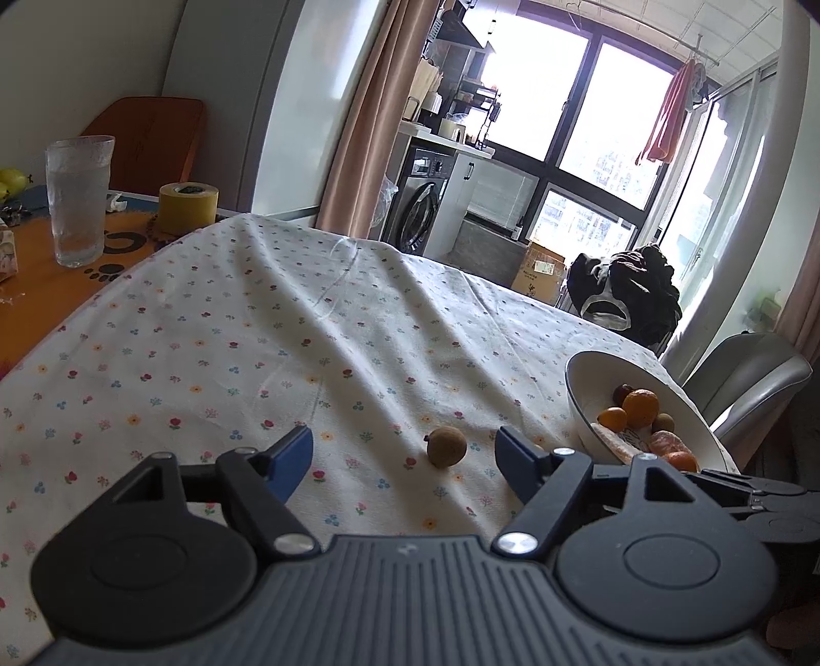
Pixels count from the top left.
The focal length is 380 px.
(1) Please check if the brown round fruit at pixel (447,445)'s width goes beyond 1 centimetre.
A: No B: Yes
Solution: B: Yes
